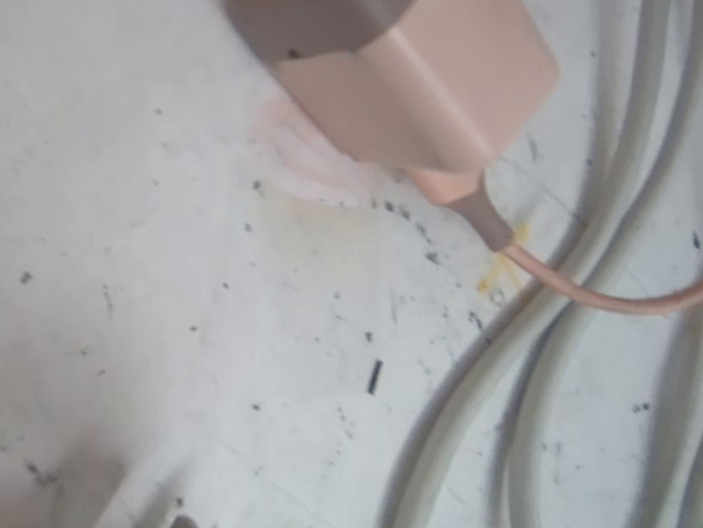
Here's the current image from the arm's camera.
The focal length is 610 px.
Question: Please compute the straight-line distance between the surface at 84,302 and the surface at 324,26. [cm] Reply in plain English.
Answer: Roughly 6.3 centimetres in a straight line.

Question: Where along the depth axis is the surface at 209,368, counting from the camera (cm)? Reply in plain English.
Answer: That's 12.6 centimetres.

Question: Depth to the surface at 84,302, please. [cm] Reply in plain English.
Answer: The surface at 84,302 sits about 10.7 centimetres away.

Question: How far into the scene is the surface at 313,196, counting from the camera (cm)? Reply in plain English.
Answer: Depth: 14.6 centimetres.

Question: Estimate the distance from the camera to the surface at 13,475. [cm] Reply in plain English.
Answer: It's about 9.7 centimetres away.

